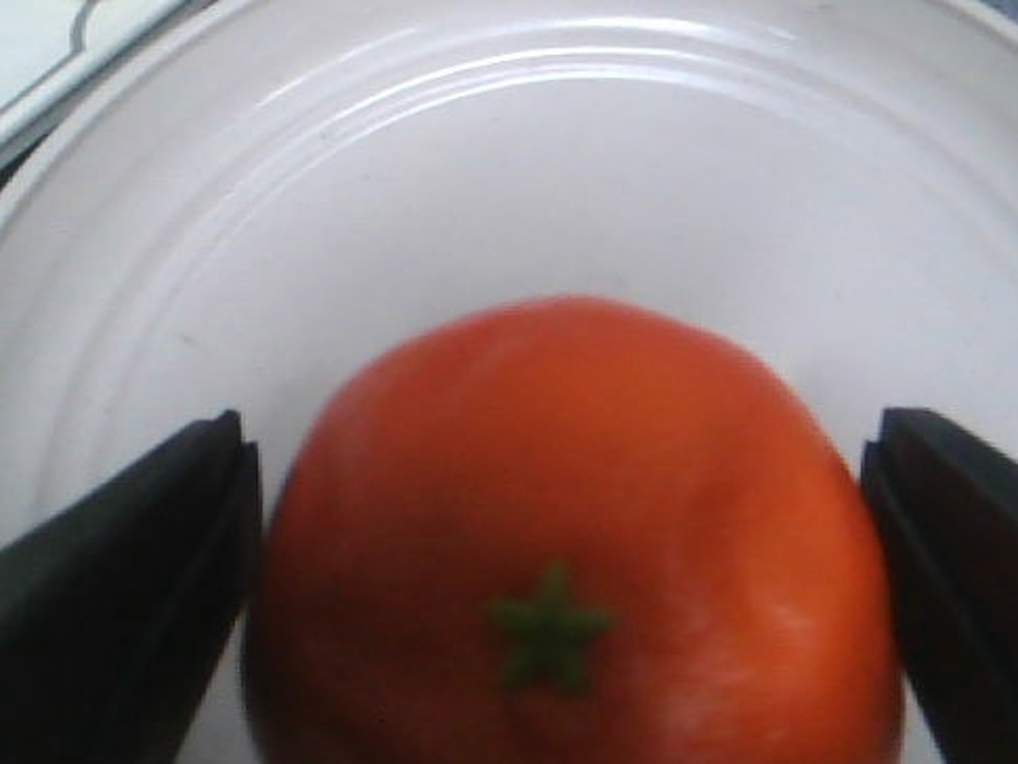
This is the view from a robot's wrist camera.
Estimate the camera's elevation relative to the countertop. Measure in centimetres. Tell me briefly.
It's 16.0 centimeters up.
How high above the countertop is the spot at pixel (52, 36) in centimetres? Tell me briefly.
Its height is 0.0 centimeters.
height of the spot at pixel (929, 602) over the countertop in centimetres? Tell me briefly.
It's 6.1 centimeters up.
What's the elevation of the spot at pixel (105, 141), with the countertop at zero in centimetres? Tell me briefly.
Its height is 2.4 centimeters.
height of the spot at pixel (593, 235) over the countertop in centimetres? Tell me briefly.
Its height is 0.0 centimeters.
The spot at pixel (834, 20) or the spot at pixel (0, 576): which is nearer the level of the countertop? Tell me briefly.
It's the spot at pixel (834, 20).
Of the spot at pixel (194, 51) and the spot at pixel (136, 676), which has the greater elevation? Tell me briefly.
The spot at pixel (136, 676) is higher.
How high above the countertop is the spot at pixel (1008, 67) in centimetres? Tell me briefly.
Its height is 2.5 centimeters.
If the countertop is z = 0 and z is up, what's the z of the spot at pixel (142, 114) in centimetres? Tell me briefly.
It's 2.3 centimeters up.
